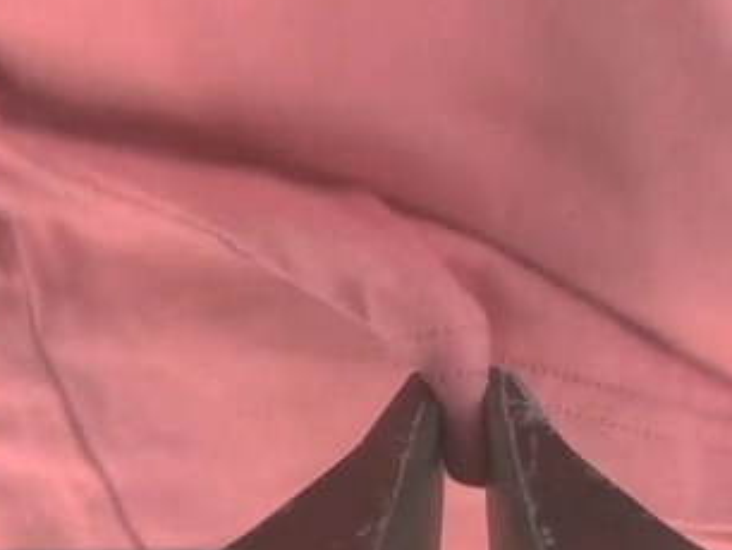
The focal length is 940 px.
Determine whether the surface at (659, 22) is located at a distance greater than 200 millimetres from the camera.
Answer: no
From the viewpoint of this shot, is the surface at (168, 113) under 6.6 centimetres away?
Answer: no
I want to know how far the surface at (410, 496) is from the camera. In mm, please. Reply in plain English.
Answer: The surface at (410, 496) sits 102 millimetres from the camera.
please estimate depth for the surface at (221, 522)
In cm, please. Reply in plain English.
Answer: The depth of the surface at (221, 522) is 19.8 centimetres.
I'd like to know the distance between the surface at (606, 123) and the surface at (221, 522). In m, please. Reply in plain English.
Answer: In the real scene, the surface at (606, 123) and the surface at (221, 522) are separated by 0.115 metres, point to point.
